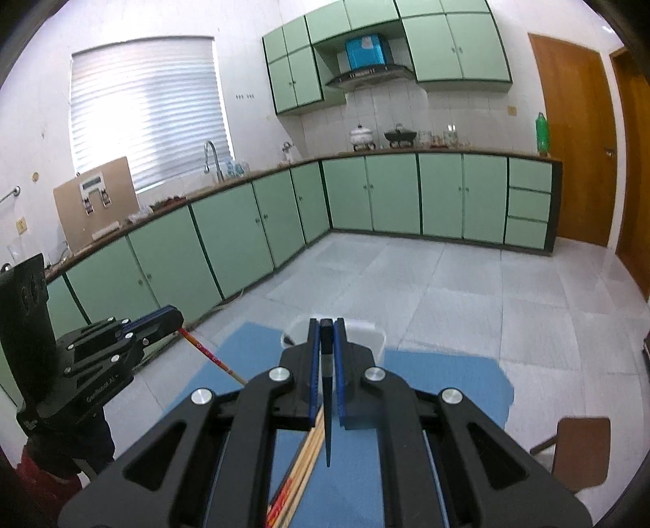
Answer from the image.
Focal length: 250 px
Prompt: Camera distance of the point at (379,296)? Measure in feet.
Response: 4.9

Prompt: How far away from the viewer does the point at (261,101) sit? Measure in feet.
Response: 7.0

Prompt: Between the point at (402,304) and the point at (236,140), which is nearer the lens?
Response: point at (402,304)

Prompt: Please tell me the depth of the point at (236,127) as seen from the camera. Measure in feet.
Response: 6.6

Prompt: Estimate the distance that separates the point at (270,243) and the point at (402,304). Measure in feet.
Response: 3.5

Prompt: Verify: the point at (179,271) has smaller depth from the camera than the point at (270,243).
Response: Yes.

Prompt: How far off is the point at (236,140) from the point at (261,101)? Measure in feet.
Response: 1.9

